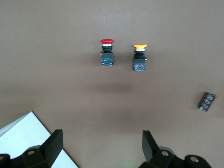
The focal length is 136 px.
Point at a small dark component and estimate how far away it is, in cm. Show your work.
Position in the image: (206, 101)
Opposite edges: (201, 110), (211, 92)
Apparent size = sqrt((211 - 201)^2 + (110 - 92)^2) = 21 px
True size: about 6.5 cm
Depth = focal length * true size / apparent size = 136 * 6.5 / 21 = 42.1 cm
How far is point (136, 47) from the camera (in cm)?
40.5
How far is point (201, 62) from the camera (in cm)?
42.7
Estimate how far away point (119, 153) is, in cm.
56.9
